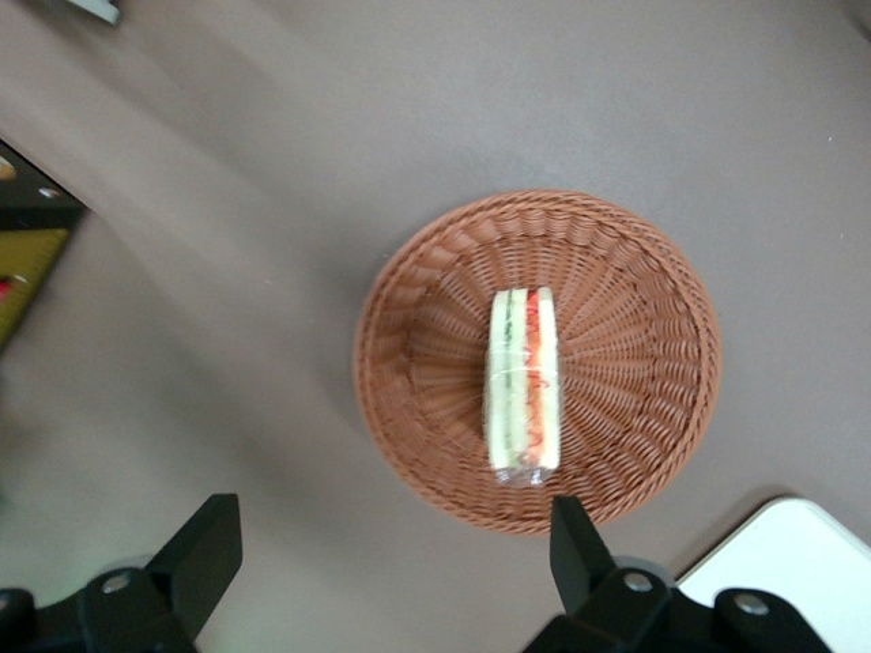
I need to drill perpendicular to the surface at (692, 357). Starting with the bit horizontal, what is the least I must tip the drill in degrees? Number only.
28
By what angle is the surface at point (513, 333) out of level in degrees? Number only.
46
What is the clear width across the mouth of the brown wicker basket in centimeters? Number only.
27.3
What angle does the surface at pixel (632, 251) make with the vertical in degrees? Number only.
25
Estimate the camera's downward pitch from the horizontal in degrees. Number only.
76
